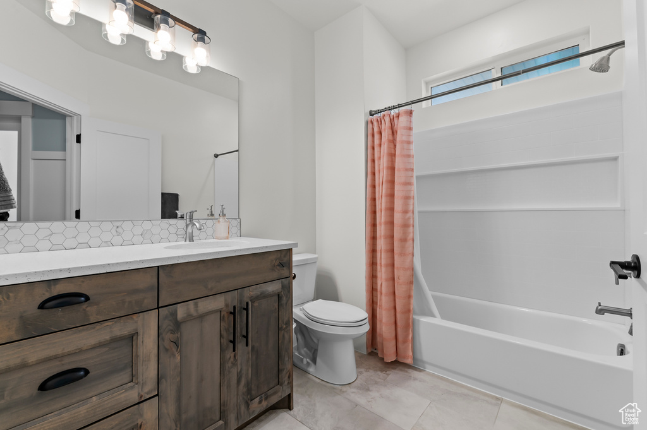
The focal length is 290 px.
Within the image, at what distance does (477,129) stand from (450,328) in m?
1.61

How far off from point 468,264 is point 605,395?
1217 millimetres

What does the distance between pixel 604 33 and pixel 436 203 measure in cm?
161

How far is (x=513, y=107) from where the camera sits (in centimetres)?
236

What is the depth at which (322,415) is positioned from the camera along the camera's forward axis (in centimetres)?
155

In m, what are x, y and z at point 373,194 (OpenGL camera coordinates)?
(0.39, 0.16, -2.24)

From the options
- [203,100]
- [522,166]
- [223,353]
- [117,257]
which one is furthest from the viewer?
[522,166]

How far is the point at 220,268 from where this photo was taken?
1.25 m

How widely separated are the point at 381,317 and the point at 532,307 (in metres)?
1.16

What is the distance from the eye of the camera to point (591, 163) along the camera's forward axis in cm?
198

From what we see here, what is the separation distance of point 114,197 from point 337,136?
5.31ft

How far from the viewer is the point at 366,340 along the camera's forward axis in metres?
2.23

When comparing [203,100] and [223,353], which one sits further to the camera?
[203,100]

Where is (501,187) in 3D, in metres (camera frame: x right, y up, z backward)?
(1.43, 0.22, -2.34)

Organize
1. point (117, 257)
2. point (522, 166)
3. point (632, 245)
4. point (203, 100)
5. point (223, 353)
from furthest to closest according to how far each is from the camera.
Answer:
point (522, 166), point (203, 100), point (223, 353), point (117, 257), point (632, 245)

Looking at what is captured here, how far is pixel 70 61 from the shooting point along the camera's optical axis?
52.7 inches

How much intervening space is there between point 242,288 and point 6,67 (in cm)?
130

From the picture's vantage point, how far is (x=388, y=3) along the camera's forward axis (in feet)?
7.48

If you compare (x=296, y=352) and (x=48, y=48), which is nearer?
(x=48, y=48)

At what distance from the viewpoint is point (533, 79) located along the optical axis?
7.45ft

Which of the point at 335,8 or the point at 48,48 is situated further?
the point at 335,8

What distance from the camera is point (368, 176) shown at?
2256 mm

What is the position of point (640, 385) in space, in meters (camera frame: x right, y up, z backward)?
(0.88, -0.47, -0.81)
